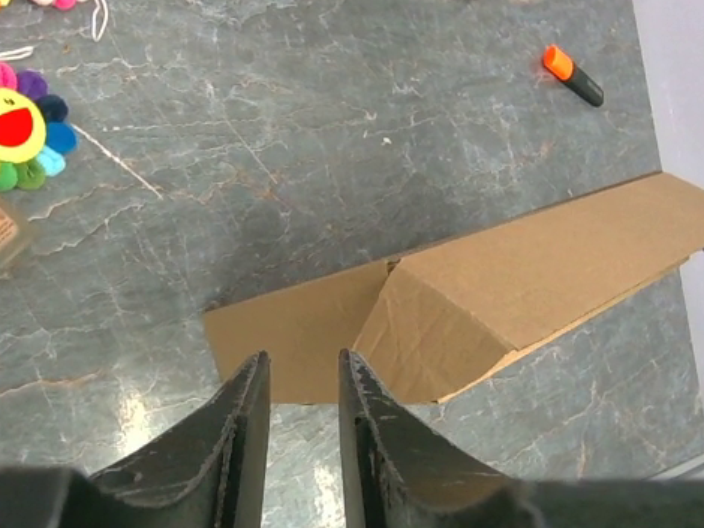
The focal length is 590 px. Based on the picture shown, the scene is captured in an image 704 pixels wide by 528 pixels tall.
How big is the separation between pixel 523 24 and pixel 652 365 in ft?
1.39

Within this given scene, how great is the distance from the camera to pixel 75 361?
1.046 feet

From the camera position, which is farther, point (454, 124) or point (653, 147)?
point (653, 147)

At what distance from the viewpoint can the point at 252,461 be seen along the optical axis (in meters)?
0.08

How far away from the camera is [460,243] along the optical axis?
0.25 meters

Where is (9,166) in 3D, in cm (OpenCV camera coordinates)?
(-18.3, -5.2, 30.2)

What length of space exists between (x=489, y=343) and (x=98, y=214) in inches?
9.76

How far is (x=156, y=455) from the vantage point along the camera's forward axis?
3.04 inches

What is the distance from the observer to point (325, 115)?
0.47 metres

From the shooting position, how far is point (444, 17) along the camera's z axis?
22.82 inches

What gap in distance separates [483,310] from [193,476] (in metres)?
0.16

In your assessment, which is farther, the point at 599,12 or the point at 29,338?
the point at 599,12

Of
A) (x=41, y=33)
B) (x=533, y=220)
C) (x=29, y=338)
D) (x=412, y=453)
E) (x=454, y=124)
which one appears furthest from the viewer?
(x=454, y=124)

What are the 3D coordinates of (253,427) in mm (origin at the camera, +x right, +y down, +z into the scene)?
(-15, 26, 90)

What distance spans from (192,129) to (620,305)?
53.0cm

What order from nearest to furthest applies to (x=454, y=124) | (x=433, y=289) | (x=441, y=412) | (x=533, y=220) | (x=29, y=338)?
(x=433, y=289)
(x=533, y=220)
(x=29, y=338)
(x=441, y=412)
(x=454, y=124)

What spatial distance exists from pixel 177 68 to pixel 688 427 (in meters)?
0.72

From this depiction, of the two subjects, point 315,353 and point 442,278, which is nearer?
point 442,278

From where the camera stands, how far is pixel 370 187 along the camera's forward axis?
48.2 cm

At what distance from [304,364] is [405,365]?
0.08 m

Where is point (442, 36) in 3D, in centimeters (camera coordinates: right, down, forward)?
(8.5, -21.7, 57.3)

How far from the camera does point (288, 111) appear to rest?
1.452ft

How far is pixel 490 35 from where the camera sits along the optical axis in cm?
62.3
